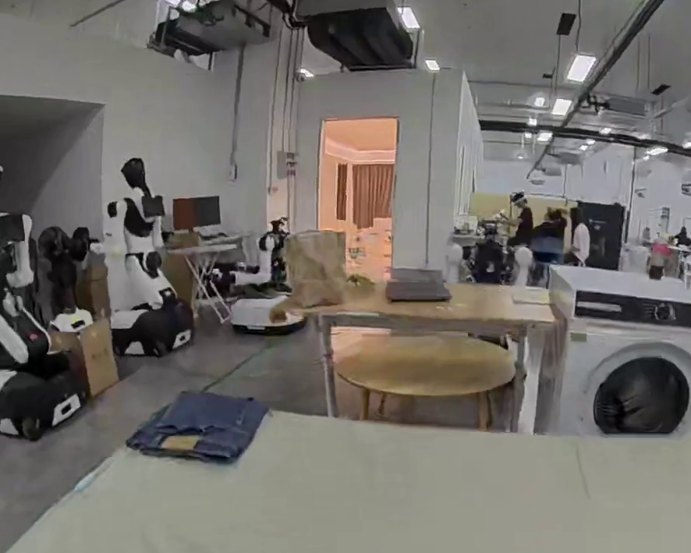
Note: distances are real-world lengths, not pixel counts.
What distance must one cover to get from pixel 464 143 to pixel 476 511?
256.61 inches

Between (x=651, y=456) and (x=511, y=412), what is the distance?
915mm

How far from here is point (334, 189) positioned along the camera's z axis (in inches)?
278.04

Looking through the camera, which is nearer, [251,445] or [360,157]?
[251,445]

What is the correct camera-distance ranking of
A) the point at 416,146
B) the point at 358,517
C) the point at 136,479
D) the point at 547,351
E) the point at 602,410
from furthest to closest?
the point at 416,146, the point at 547,351, the point at 602,410, the point at 136,479, the point at 358,517

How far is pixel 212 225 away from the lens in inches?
219.41

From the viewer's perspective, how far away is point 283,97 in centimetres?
617.5

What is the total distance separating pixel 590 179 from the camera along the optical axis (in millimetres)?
7028

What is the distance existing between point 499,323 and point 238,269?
306.7 centimetres

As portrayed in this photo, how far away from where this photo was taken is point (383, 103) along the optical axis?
615.7 cm

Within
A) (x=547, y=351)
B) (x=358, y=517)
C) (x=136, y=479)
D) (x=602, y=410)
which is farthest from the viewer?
(x=547, y=351)

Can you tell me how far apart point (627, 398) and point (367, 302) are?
3.136 feet

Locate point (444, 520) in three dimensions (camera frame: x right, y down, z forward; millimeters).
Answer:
(141, 379, 608)

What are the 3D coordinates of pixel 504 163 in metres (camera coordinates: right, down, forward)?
(2.757, -2.162, 7.700)

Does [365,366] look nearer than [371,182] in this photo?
Yes

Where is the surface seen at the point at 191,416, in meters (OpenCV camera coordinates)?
(-0.359, 0.288, 0.951)

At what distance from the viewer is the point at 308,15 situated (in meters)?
4.859

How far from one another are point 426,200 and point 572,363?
16.948 ft

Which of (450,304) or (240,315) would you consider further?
(240,315)

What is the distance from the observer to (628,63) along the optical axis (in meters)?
6.705

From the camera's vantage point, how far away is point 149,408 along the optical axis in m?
2.467

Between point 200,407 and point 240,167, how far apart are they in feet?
18.235

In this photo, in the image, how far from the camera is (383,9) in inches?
183.20
